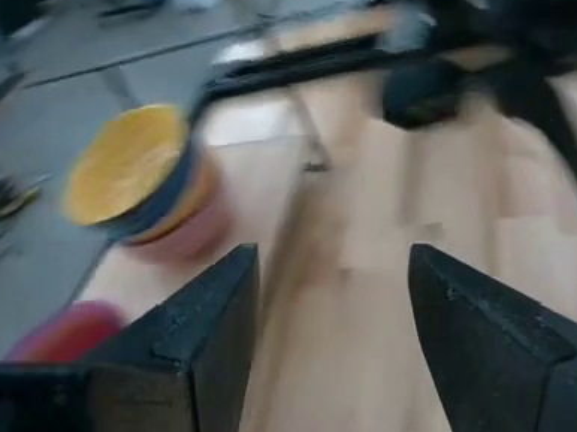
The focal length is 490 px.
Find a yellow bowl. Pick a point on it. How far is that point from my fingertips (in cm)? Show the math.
Where the fingertips would meet: pixel (335, 264), depth ≈ 11.0 cm
Yellow bowl: pixel (129, 159), depth ≈ 42.5 cm
Forward = object depth - fingertip depth = 42.5 - 11.0 = 31.5 cm
Right of the fingertips ≈ -15.2 cm
Down from the fingertips ≈ -3.7 cm
Straight-line distance = √(forward² + right² + down²) = √(31.5² + (-15.2)² + (-3.7)²) = 35.2 cm
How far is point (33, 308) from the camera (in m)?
1.874
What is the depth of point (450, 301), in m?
0.083
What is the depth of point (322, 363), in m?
0.373
